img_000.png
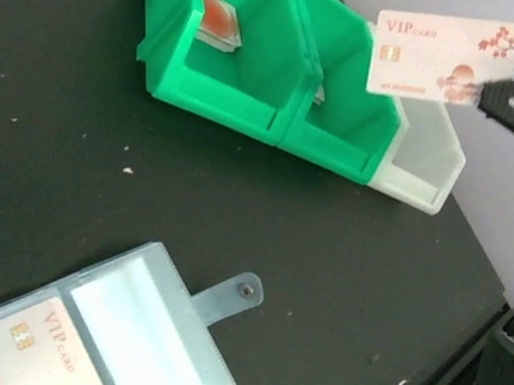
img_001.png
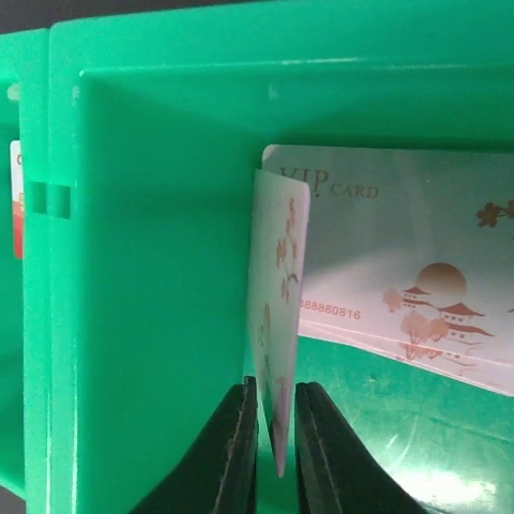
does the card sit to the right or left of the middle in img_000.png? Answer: right
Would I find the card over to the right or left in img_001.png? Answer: right
